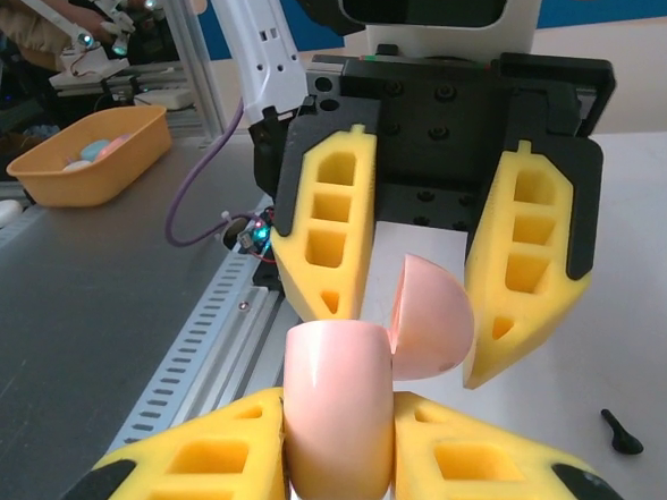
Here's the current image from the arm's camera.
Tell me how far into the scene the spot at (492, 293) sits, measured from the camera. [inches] 4.4 inches
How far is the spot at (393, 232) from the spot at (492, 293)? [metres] 0.389 metres
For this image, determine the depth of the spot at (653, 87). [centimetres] 62.9 centimetres
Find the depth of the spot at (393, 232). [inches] 19.6 inches
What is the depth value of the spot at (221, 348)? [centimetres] 39.5 centimetres
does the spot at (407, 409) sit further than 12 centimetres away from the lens No
